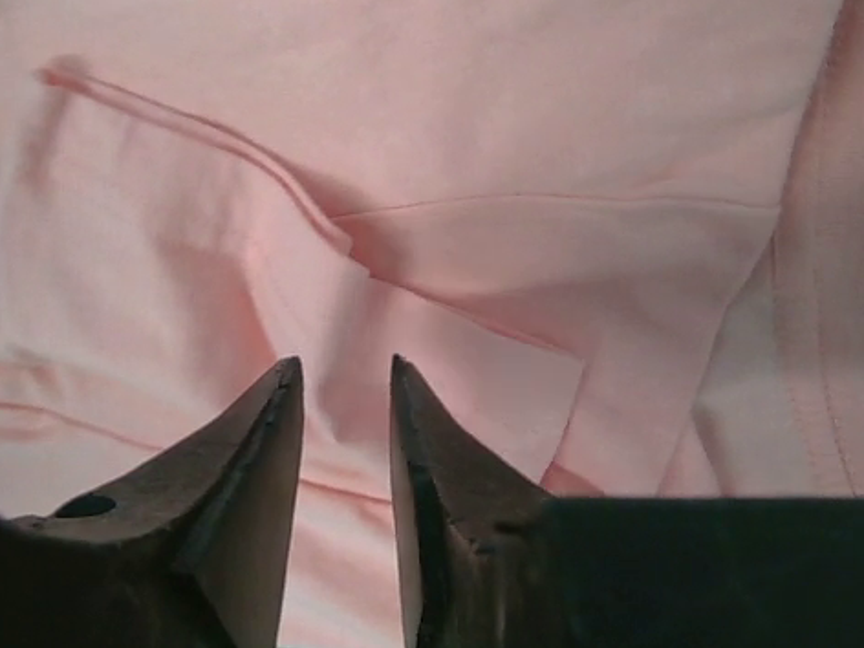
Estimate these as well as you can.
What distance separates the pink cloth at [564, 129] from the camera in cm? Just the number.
15.3
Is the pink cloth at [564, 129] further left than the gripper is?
No
